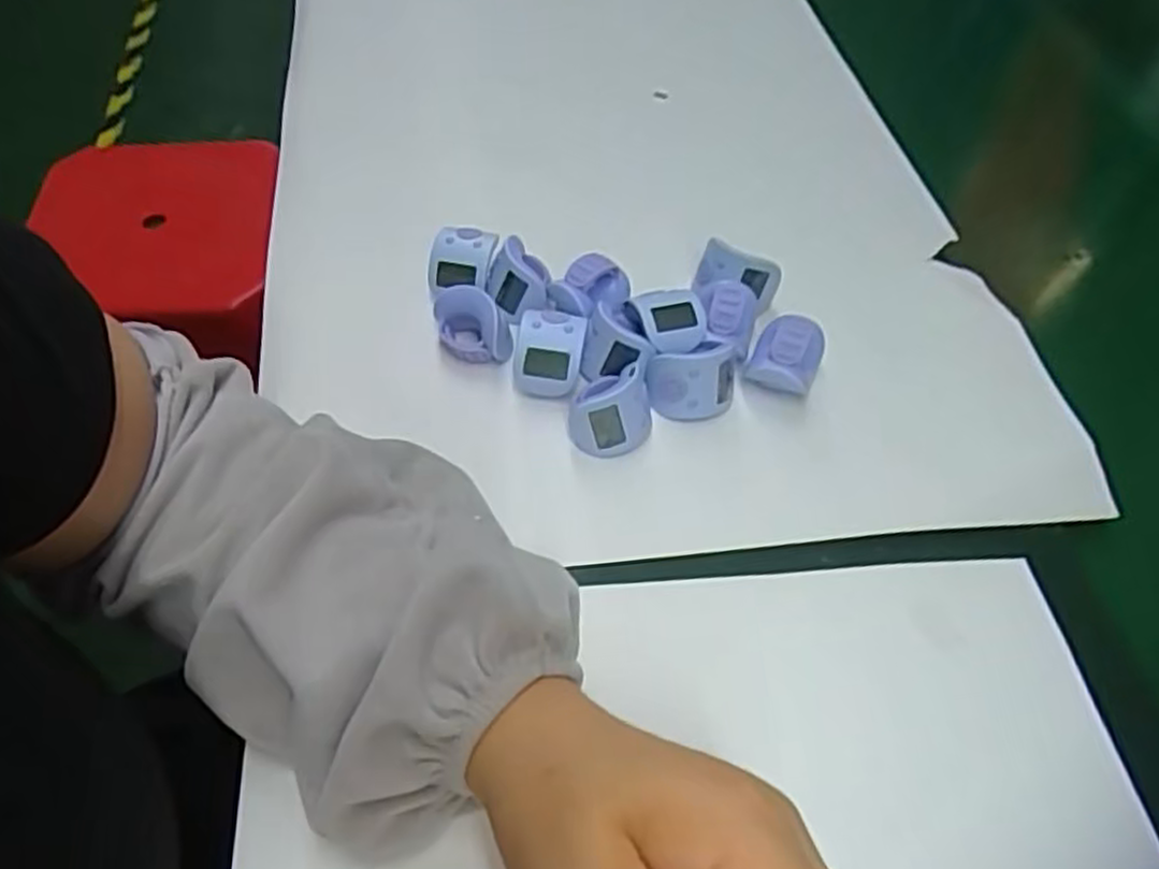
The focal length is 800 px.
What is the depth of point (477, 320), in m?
0.373
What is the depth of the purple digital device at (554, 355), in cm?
37.5
